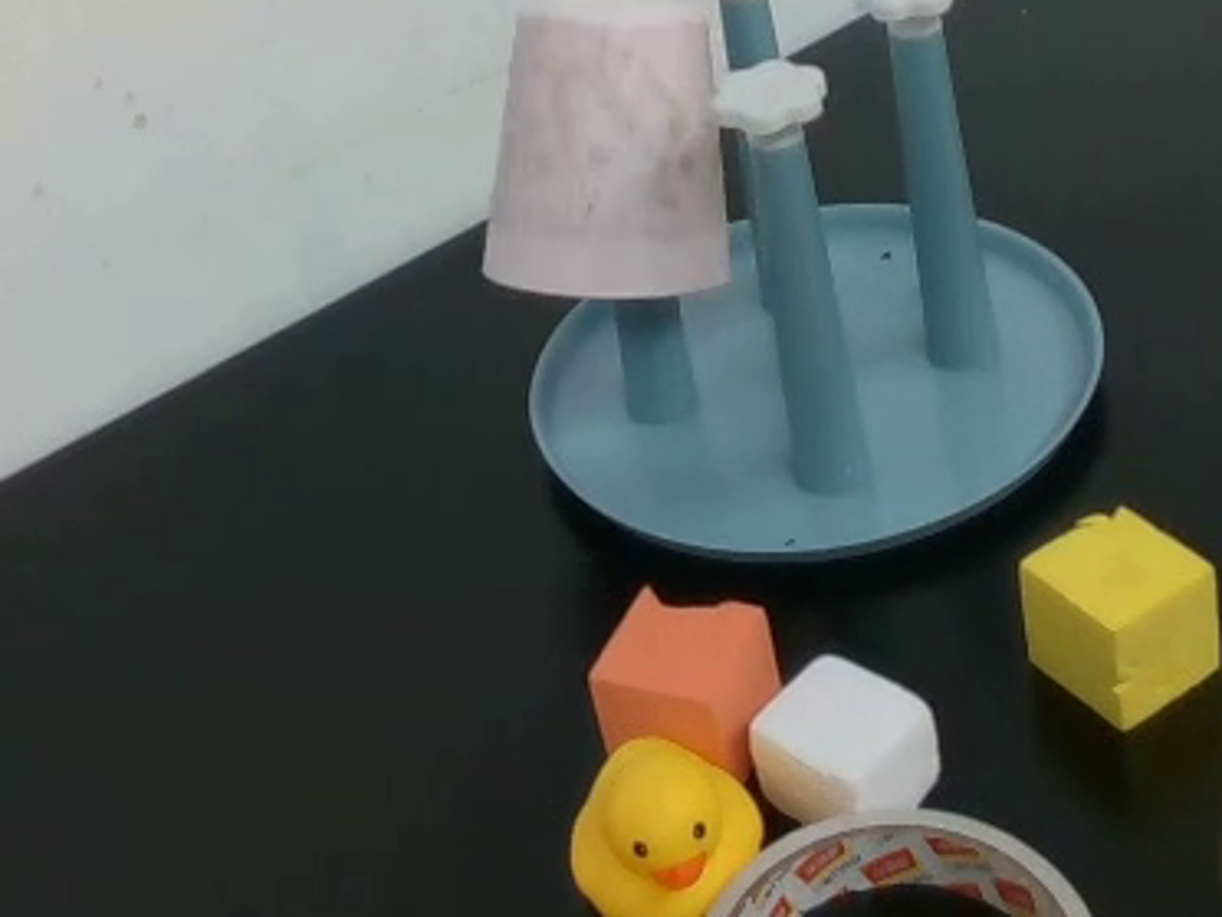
How far should the jaws open to grab the yellow duck? 4.0cm
Can you tell how far the yellow duck is from the camera? 47.6cm
At what distance from the camera does the tape roll appear? 48.1cm
How far is the yellow duck at (x=668, y=826) from the tape roll at (x=859, y=852)? 4.7cm
